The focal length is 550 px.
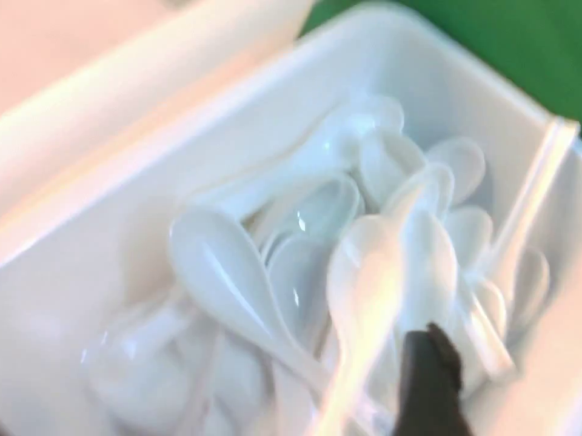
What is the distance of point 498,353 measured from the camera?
0.272m

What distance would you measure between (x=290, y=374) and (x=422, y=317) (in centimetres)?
7.1

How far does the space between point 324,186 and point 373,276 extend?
0.062 meters

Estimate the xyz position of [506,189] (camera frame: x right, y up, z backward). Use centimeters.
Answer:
(12.5, 1.7, -31.4)

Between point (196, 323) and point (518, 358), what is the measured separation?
165mm

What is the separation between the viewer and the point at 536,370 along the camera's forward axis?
0.875 ft

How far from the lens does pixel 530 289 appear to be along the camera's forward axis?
30.1cm

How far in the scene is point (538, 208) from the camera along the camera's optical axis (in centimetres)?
29.8

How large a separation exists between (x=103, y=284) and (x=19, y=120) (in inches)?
5.36

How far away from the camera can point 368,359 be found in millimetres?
253

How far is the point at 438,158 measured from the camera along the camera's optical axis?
32.1 cm

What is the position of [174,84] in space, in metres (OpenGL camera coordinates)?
(-0.078, 0.090, -0.377)

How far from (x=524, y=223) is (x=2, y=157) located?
0.296m

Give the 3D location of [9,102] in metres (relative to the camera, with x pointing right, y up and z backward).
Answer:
(-0.167, 0.069, -0.341)

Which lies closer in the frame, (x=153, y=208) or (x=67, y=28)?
(x=153, y=208)

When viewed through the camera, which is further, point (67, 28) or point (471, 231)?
point (67, 28)

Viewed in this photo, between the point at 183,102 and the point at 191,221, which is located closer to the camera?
the point at 191,221

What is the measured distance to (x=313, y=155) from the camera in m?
0.312

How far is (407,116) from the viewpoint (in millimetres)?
339

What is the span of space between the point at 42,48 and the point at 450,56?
0.256m

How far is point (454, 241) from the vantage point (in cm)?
29.6
